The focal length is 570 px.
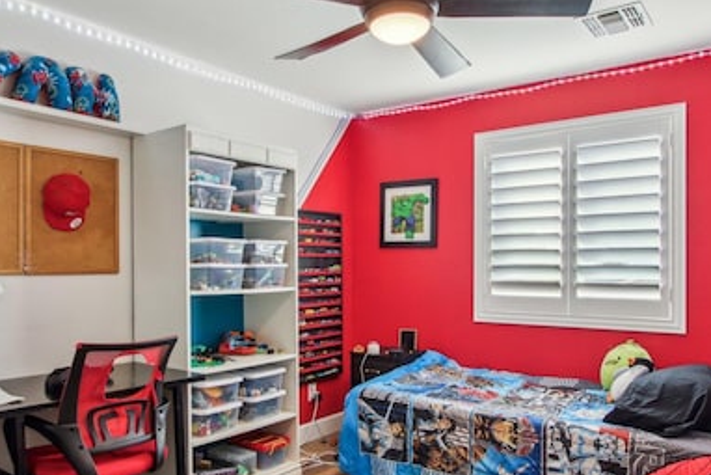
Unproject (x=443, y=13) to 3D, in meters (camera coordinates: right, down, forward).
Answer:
(0.34, -0.84, 2.21)

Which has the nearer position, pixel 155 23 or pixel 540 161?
pixel 155 23

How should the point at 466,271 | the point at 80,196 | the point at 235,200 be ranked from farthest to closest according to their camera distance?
the point at 466,271
the point at 235,200
the point at 80,196

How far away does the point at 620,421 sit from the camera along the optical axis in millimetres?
2613

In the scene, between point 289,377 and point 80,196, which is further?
point 289,377

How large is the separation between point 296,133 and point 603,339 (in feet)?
8.59

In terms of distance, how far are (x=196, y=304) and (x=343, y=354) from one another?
152cm

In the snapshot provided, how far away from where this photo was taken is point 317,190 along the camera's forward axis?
14.9 feet

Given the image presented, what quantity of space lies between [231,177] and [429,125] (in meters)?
1.75

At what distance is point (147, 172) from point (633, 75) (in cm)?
297

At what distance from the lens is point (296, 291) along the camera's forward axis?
144 inches

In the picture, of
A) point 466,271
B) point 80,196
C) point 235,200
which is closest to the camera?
point 80,196

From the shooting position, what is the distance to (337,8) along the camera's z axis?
2.85 meters

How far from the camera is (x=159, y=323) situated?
313cm

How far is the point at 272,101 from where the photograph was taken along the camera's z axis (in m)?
4.19

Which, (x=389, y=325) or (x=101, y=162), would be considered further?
(x=389, y=325)

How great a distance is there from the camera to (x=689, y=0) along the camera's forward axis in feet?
8.92

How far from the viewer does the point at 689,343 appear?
10.7ft

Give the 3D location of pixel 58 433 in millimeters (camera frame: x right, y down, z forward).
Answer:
(-1171, 778, 2264)

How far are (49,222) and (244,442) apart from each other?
166 centimetres

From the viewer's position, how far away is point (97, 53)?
3.17 m

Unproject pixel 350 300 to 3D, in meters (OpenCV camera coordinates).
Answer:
(-0.03, 0.54, 4.75)

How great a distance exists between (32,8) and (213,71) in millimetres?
1083
